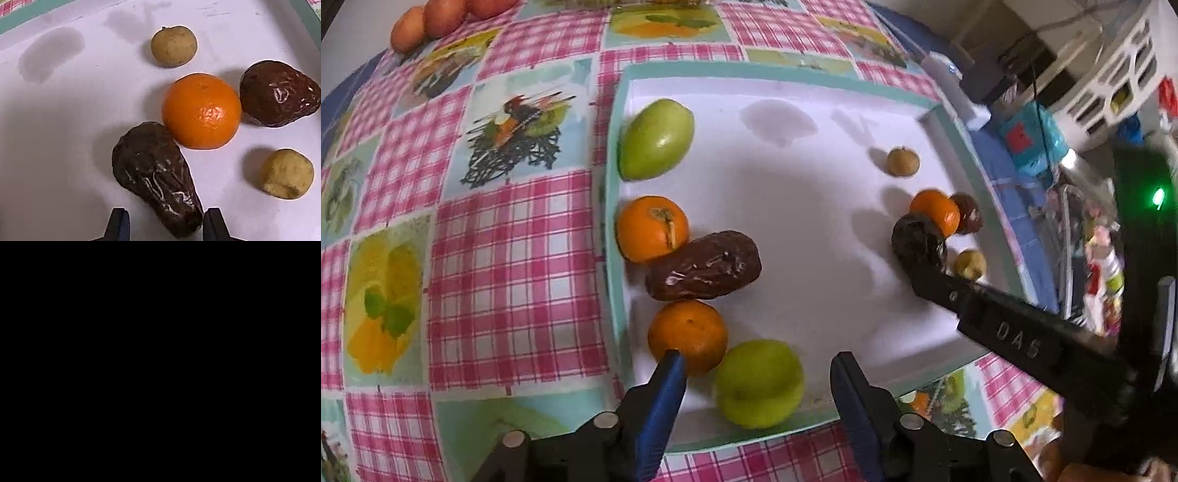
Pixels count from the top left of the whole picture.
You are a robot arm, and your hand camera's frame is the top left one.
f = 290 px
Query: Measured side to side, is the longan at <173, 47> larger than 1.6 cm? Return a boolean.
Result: true
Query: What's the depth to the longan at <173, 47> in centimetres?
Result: 15.5 cm
